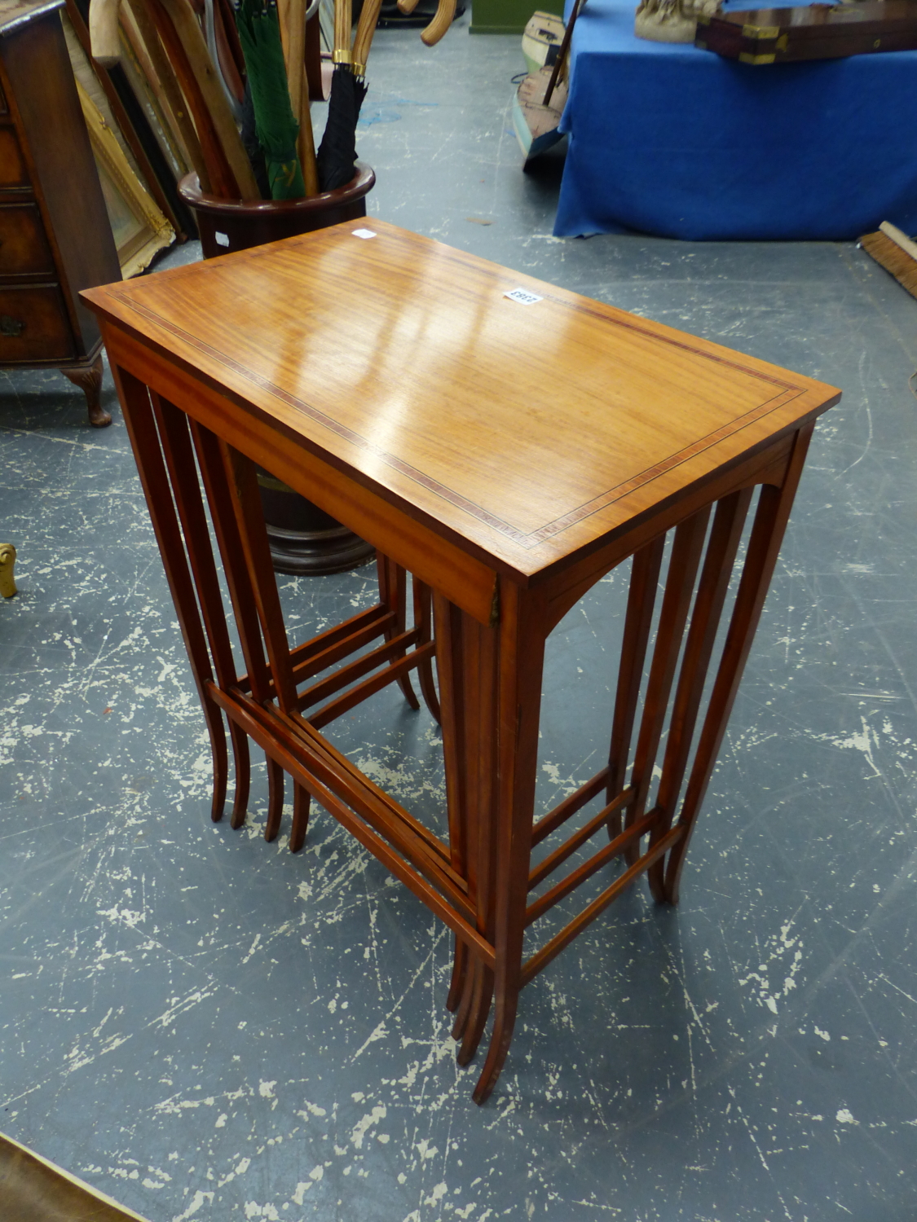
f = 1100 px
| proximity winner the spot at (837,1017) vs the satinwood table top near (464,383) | satinwood table top near (464,383) |
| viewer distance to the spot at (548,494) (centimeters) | 78 |
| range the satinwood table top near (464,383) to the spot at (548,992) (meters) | 0.70 |
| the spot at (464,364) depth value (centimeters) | 94 |
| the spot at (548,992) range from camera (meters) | 1.23 |
